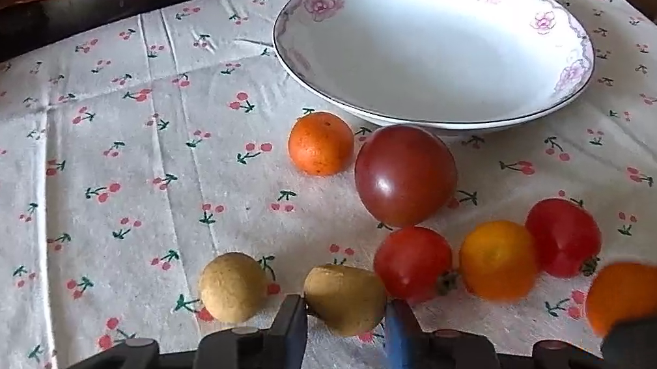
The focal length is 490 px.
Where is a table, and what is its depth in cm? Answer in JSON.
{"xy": [17, 168], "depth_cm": 23.0}
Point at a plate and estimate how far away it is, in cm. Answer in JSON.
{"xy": [434, 49], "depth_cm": 28.6}
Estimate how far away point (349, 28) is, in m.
0.30
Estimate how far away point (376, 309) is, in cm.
15.8
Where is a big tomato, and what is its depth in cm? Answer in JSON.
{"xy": [404, 173], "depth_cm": 18.4}
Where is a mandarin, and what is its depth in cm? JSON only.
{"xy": [320, 143], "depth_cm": 21.3}
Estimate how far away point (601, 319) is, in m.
0.14
